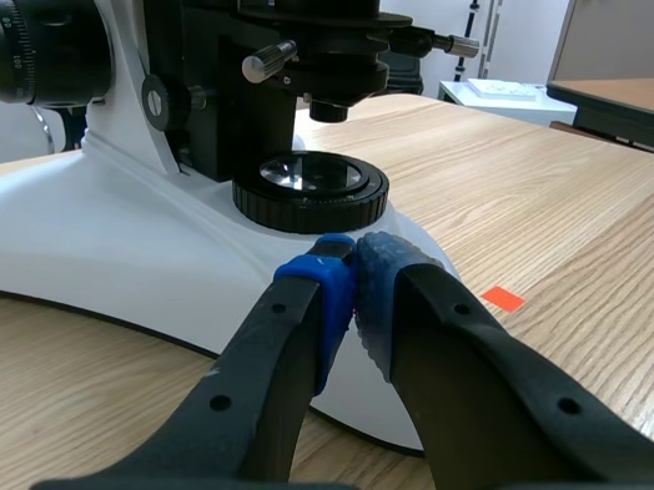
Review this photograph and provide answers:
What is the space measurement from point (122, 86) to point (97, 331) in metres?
0.118

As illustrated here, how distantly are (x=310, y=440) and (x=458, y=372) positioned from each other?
0.395 ft

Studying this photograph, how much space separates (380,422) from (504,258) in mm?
193

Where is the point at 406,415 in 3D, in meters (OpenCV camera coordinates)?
(0.028, 0.061, 0.172)

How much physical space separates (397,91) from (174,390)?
208.4 cm

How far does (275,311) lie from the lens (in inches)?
3.67

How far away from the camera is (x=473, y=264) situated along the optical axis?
0.322 meters

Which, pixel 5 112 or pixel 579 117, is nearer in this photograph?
pixel 579 117

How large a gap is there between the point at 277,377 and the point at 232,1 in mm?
154

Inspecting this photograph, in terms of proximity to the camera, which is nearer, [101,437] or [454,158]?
[101,437]

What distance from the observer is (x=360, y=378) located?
0.174 metres

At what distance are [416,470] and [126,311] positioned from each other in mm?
140

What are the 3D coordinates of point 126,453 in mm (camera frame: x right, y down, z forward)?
(-74, 77, 176)

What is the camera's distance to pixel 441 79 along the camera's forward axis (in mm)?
2409

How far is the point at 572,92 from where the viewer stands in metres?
0.889

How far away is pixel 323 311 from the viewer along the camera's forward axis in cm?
10.5

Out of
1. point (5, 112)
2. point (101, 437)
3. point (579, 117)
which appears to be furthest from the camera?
point (5, 112)

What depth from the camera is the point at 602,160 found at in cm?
54.3

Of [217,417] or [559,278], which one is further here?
[559,278]

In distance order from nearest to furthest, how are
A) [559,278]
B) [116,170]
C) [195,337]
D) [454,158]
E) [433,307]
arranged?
[433,307] < [195,337] < [116,170] < [559,278] < [454,158]

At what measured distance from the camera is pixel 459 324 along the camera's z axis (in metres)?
0.086

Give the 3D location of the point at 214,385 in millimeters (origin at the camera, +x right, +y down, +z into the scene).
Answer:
(-17, 21, 71)

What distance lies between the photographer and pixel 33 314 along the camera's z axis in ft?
0.799
